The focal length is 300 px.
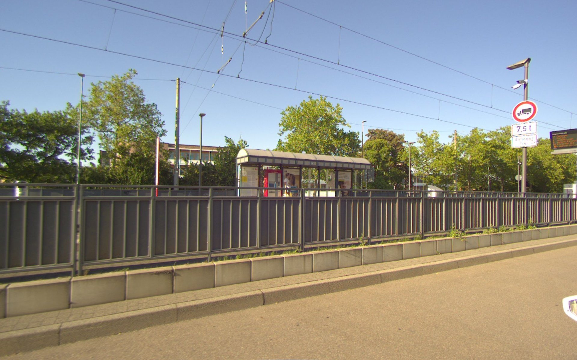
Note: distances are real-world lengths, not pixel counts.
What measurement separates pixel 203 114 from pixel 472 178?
5459cm

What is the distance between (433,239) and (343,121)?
31.1 m

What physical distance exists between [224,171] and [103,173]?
10.9 m

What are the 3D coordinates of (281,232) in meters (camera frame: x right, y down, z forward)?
(-0.14, 0.72, 4.45)

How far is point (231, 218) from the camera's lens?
162 inches

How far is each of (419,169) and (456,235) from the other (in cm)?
4631

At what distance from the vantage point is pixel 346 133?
122ft

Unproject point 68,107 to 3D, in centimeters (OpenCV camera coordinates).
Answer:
(-2034, -656, 2715)

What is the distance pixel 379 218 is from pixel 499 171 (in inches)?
2606

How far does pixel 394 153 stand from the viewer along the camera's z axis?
182ft

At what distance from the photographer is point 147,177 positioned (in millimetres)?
26658

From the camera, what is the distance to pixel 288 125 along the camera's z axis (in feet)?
113

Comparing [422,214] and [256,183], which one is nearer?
[422,214]

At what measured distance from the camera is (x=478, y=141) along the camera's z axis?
50.7 meters

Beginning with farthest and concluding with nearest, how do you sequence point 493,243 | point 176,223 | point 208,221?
point 493,243 → point 208,221 → point 176,223

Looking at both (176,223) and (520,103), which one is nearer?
(176,223)

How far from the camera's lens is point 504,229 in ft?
25.3

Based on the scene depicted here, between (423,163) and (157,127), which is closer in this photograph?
(157,127)

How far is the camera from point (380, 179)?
42193 millimetres

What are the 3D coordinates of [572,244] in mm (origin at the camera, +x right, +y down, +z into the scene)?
(7977, 1696, 8361)

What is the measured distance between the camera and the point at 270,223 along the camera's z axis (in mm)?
4352

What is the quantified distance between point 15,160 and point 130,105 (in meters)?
9.18

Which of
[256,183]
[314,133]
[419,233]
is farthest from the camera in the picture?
[314,133]
